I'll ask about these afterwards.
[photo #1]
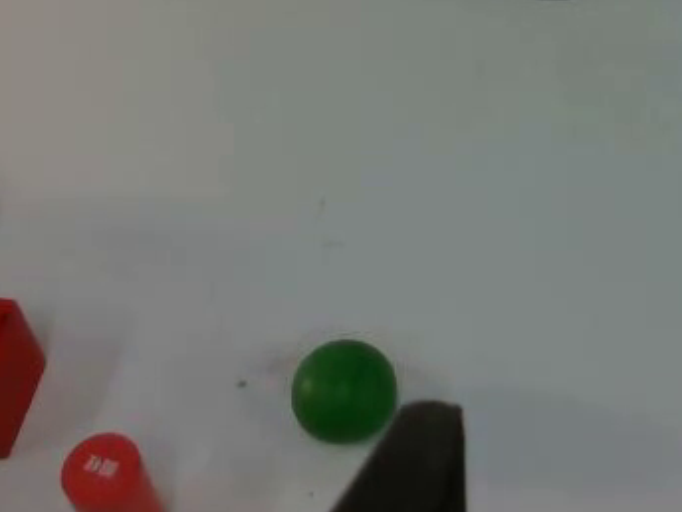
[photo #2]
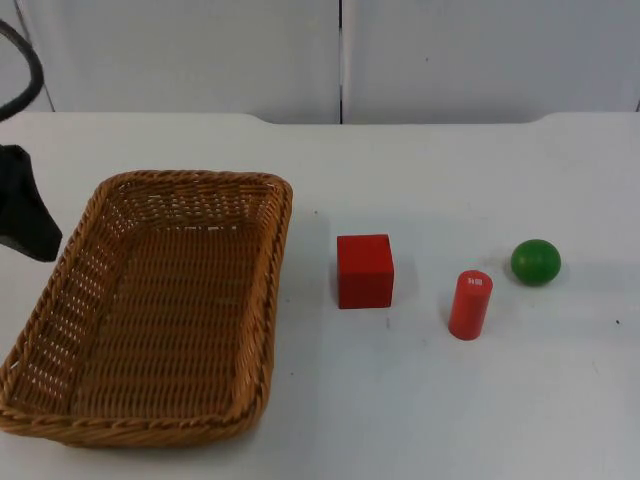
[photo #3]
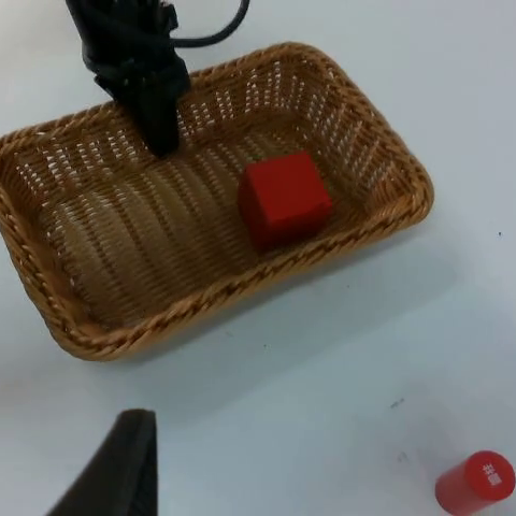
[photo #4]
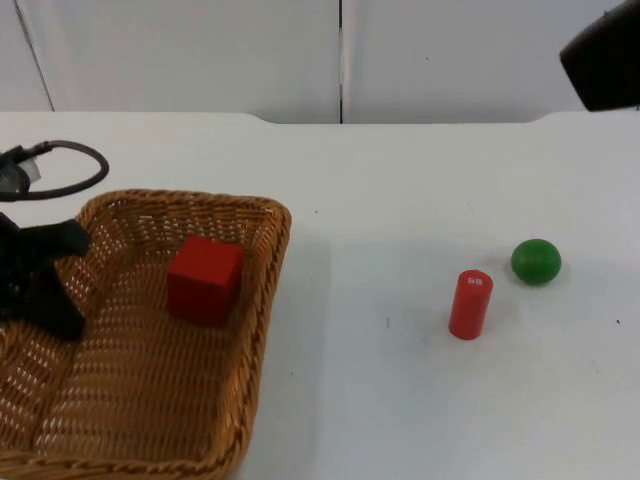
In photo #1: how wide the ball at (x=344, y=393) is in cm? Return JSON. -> {"result_cm": 4.4}
